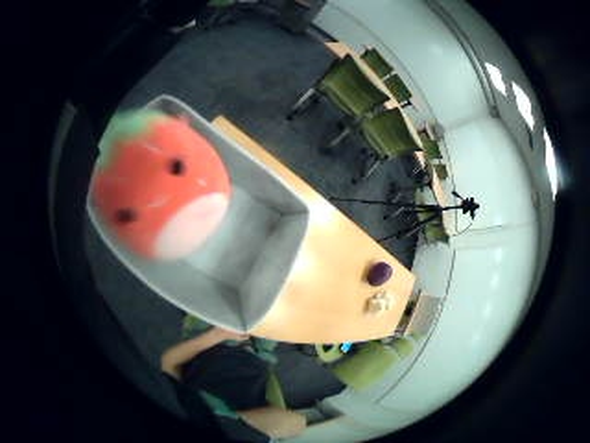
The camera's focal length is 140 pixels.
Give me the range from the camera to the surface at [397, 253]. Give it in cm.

171.1

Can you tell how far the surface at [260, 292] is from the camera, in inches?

7.8

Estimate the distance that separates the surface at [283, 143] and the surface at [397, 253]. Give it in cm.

206.3

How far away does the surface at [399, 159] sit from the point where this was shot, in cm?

201.7

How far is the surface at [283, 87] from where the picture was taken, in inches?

48.9

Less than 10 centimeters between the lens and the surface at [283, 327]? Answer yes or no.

no

